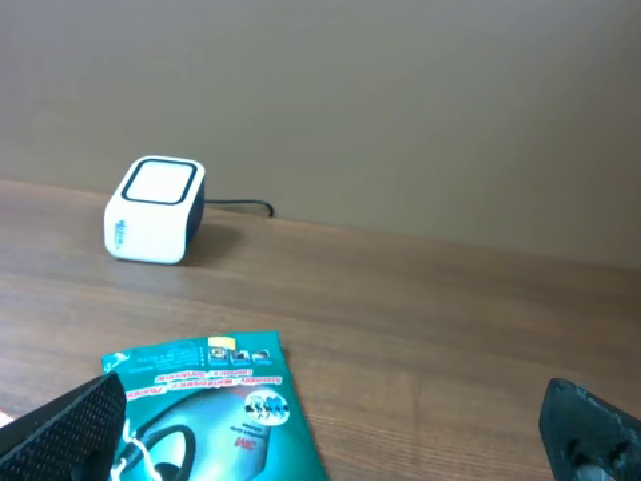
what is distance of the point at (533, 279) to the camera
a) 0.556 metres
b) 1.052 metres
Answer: a
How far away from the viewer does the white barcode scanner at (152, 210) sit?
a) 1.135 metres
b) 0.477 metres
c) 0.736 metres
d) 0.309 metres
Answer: b
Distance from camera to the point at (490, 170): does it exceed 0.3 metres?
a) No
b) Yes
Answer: b
